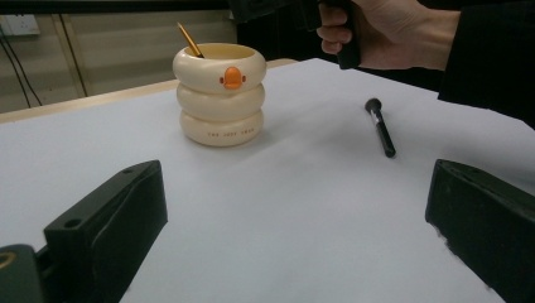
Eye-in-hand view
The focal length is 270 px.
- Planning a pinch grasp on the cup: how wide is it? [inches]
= 3.8
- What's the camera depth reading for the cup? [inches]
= 11.1
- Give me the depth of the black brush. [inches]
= 14.5
